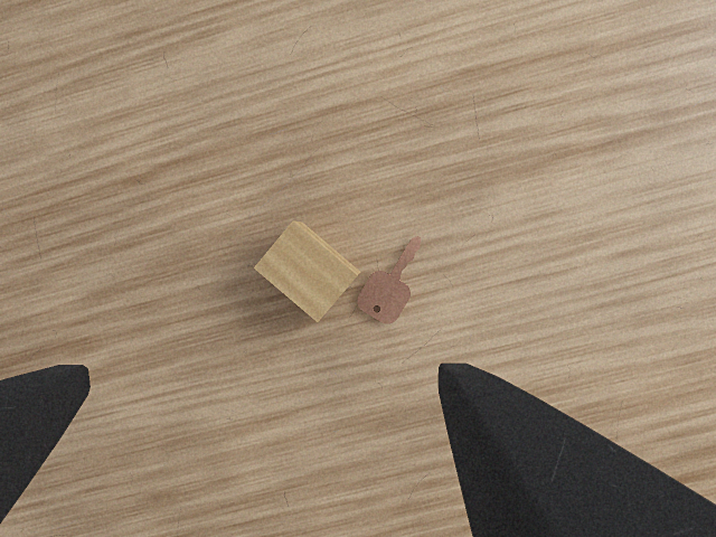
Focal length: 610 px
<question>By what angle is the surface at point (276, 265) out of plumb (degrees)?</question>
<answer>90°</answer>
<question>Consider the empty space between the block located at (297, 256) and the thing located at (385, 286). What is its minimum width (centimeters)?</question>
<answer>0.6 centimeters</answer>
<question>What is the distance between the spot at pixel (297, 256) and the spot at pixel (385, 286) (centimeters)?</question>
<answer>5.5 centimeters</answer>
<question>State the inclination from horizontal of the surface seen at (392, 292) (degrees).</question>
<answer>0°</answer>
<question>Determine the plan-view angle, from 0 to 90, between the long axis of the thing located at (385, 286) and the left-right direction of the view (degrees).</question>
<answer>59°</answer>
